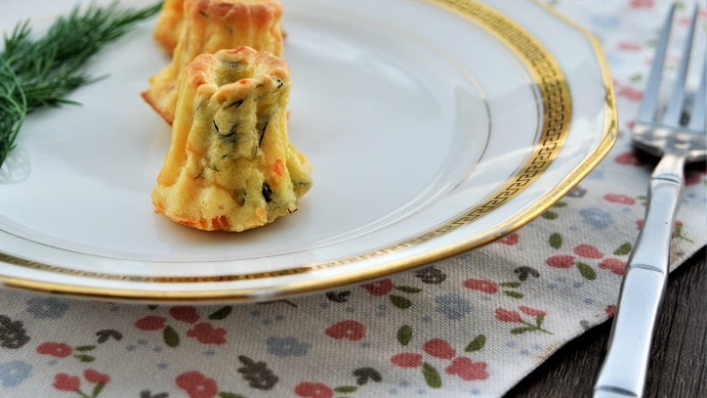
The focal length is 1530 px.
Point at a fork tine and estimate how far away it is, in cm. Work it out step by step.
Location: (682, 75)
Endpoints: (670, 123), (697, 5)
Size in pixels = √((697 - 670)² + (123 - 5)²) = 121 px
Physical size ≈ 3.1 cm
Depth = focal length × physical size / size in pixels = 1530 × 3.1 / 121 = 39.2 cm
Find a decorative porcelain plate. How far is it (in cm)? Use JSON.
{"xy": [75, 184], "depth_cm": 35.1}
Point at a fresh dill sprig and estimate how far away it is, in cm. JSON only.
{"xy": [7, 95], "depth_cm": 37.2}
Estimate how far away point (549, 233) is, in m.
0.35
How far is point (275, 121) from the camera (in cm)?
33.6
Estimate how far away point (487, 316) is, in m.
0.32
